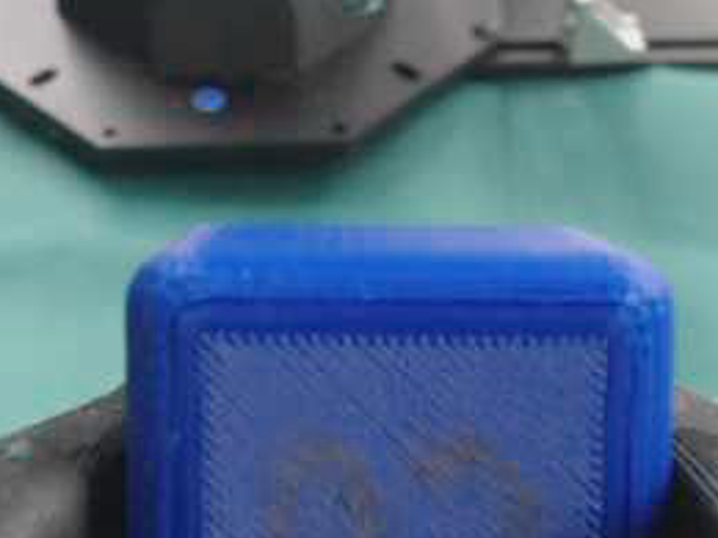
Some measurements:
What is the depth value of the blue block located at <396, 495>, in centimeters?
about 13.7 cm
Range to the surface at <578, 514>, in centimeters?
about 13.7 cm
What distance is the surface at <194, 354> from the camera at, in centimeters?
about 13.5 cm
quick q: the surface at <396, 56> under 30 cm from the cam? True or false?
false
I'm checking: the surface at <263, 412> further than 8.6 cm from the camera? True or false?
true
